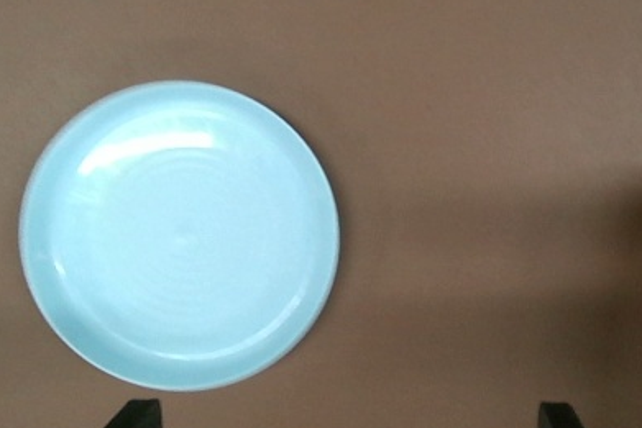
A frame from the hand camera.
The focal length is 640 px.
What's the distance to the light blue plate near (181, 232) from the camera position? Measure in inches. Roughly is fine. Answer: 15 inches.
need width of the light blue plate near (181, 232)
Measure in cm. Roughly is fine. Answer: The light blue plate near (181, 232): about 19 centimeters.
